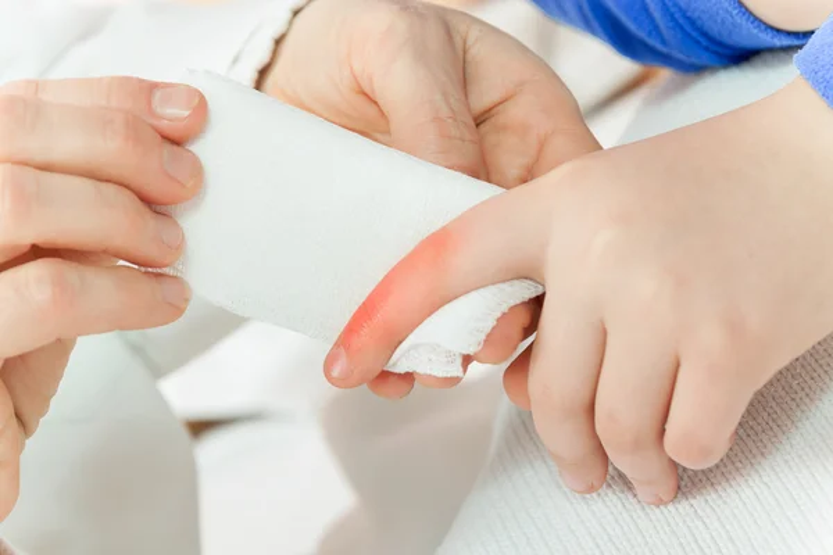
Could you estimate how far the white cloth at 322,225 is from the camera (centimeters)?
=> 31.9
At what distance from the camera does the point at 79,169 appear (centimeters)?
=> 32.4
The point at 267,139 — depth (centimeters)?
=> 32.2
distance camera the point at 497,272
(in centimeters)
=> 31.5
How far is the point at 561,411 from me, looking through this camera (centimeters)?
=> 32.8
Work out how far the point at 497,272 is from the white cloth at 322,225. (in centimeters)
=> 4.3
